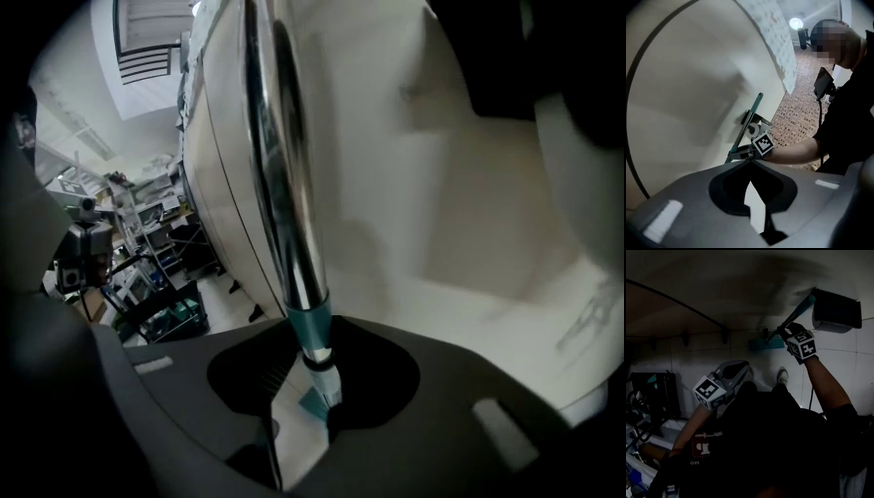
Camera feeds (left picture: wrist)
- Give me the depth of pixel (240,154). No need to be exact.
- About 27 cm
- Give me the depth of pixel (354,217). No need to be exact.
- About 16 cm
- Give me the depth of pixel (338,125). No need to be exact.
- About 12 cm
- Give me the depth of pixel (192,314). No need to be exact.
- About 91 cm
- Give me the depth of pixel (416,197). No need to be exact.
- About 11 cm
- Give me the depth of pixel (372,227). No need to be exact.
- About 15 cm
